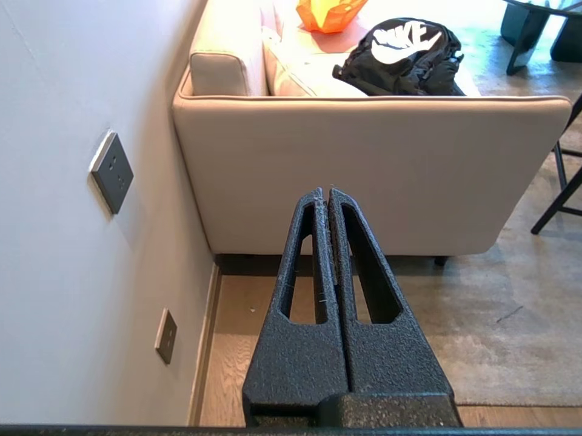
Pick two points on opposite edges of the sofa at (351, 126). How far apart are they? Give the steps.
Actual span ~ 82.2 cm
Edges: (174, 125), (563, 129)
Span in the image = sqrt((563 - 174)**2 + (129 - 125)**2) = 389 px
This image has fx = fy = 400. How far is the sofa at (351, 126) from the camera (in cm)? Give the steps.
Distance from the camera = focal length * actual span / span in the image = 400 * 82.2 / 389 = 84.5 cm
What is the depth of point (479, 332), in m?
1.176
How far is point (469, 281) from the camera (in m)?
1.287
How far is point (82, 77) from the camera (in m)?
0.482
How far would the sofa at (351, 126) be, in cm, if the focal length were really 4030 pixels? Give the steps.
Distance from the camera = focal length * actual span / span in the image = 4030 * 82.2 / 389 = 851.6 cm
